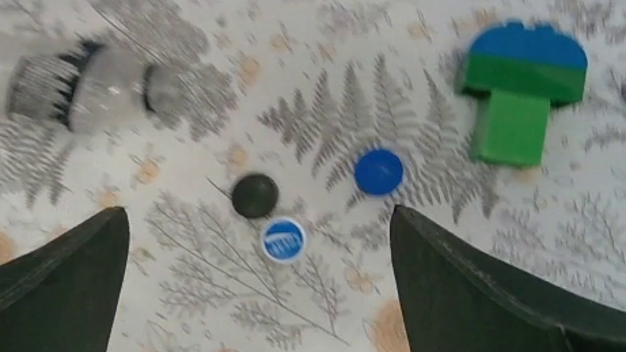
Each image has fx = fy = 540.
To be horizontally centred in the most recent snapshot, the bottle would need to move right.
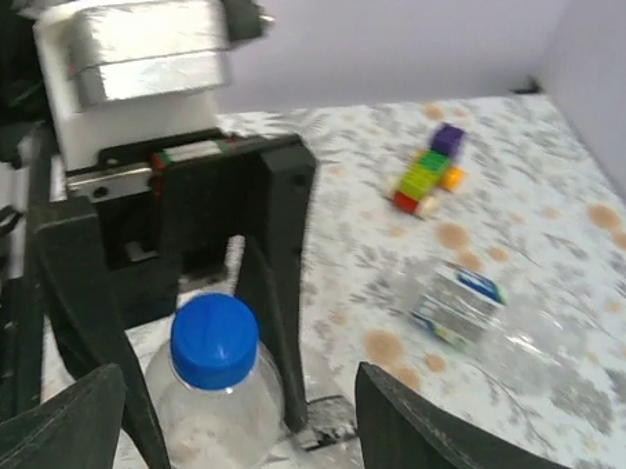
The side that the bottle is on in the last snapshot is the left.
